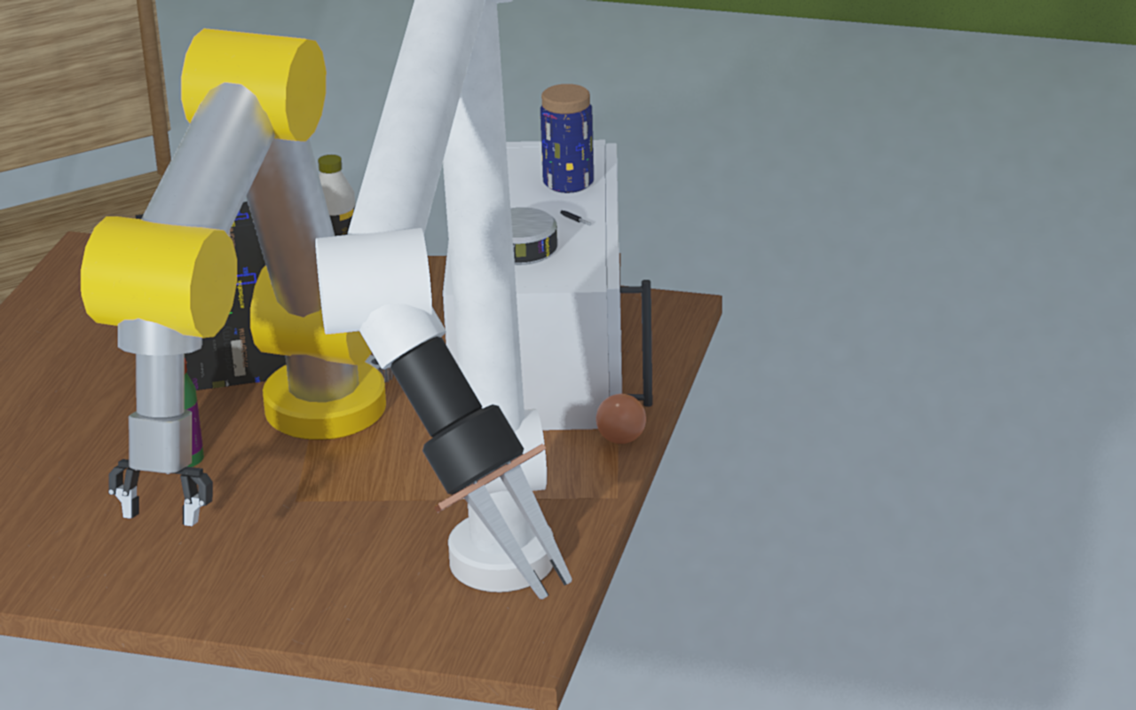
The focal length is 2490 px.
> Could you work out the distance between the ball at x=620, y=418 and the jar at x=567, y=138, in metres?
0.36 meters
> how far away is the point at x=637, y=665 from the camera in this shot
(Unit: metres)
3.93 meters
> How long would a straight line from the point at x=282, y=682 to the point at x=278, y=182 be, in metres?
1.46 meters
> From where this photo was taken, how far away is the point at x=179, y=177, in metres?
2.48 meters
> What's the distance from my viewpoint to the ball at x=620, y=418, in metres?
2.79 meters
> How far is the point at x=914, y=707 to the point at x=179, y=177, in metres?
1.78 meters
